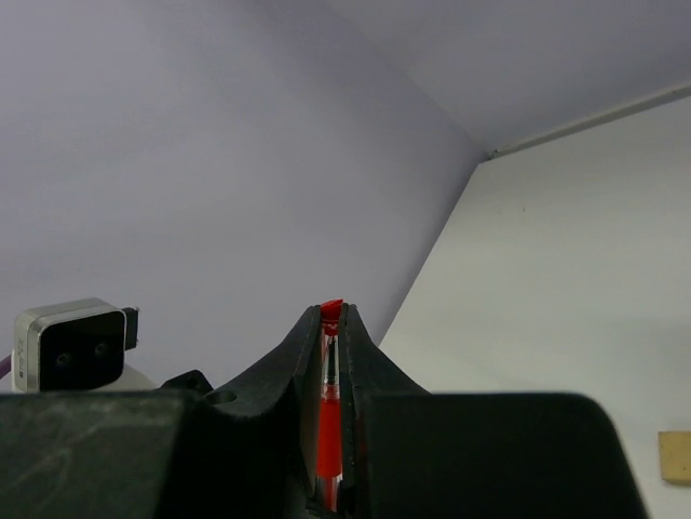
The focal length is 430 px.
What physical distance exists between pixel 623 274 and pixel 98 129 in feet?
2.14

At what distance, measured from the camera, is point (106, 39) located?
575 mm

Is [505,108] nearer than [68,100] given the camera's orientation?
No

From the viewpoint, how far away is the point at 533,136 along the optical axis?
73.8cm

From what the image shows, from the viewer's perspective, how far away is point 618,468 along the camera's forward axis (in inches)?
1.22

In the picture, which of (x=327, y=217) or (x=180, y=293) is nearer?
(x=180, y=293)

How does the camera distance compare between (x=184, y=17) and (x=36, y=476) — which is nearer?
(x=36, y=476)

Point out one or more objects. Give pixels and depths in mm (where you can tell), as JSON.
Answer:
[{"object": "tan eraser", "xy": [675, 456], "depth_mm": 284}, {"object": "red pen", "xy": [330, 433]}]

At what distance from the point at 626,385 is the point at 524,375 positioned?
0.10 metres

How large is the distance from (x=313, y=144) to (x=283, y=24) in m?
0.19

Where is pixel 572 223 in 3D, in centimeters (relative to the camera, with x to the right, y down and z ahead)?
(27.1, -4.7, 51.0)

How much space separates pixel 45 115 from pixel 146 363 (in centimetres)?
35.3

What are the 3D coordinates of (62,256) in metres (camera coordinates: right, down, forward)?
(-0.373, -0.008, 0.553)

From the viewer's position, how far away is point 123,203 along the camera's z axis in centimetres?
58.6

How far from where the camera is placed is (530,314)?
47.9 cm

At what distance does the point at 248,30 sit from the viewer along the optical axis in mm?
655

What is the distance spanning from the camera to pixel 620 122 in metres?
0.55

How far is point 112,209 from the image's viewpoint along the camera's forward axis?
0.58 m
